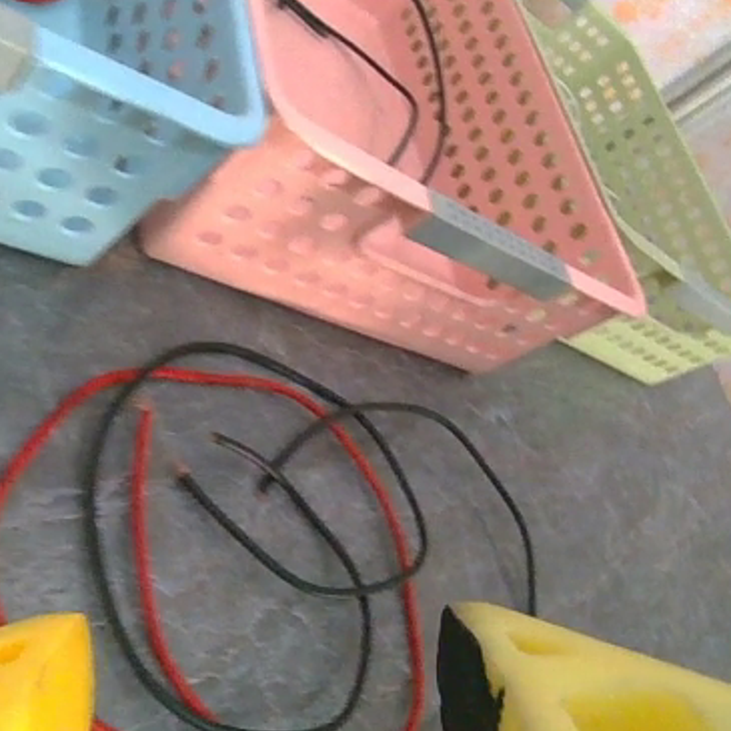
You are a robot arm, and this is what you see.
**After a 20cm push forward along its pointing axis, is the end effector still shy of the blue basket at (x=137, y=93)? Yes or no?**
no

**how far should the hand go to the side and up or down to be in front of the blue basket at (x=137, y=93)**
2.9cm left and 4.8cm up.

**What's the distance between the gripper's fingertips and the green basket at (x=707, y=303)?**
It's 39.2cm.

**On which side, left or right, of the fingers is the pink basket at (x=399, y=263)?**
Should be right.

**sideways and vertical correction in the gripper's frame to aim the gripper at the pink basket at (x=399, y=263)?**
It's 4.8cm right and 2.2cm down.

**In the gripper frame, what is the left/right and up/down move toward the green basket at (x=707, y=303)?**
Shift 22.8cm right and 7.9cm down.

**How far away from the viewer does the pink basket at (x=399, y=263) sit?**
The depth is 28.5cm.

